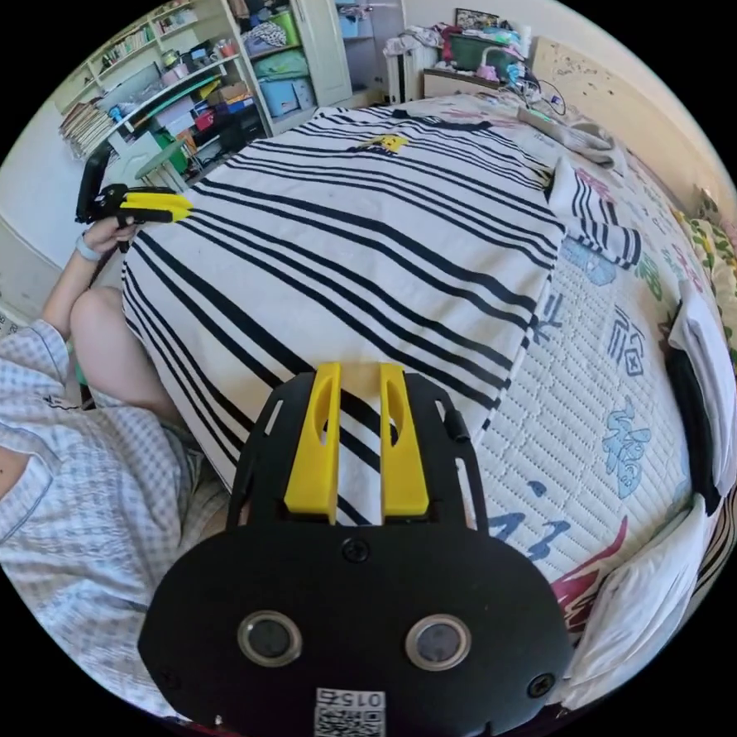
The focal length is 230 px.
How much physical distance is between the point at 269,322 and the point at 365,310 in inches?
2.93

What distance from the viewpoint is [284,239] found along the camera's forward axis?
20.2 cm

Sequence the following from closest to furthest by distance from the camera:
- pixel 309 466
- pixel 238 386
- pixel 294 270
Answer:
pixel 309 466 < pixel 238 386 < pixel 294 270

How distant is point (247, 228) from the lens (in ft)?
0.701

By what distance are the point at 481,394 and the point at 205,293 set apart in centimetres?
24.8

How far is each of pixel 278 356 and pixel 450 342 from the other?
124 millimetres

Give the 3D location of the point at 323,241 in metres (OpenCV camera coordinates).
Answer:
(-0.041, -0.119, 0.196)

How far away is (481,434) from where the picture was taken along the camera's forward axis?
0.152 m

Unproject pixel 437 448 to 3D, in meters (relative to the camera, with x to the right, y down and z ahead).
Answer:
(0.023, 0.027, 0.074)

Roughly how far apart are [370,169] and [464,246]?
165 mm

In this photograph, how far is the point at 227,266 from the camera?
0.628 feet

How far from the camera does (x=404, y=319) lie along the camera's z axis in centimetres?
16.9

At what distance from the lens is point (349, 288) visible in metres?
0.177

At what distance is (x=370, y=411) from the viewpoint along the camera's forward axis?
147mm

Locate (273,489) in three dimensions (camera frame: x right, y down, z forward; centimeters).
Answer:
(-2.8, 3.6, 6.0)

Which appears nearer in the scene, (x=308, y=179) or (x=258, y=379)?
(x=258, y=379)

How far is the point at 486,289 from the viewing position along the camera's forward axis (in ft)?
0.570

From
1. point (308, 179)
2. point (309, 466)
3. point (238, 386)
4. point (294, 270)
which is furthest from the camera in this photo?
point (308, 179)

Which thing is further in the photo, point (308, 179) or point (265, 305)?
point (308, 179)

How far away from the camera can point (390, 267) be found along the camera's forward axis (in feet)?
0.593

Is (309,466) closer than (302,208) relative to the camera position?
Yes

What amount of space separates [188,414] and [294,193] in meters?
0.273

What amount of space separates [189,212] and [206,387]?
11.64 inches
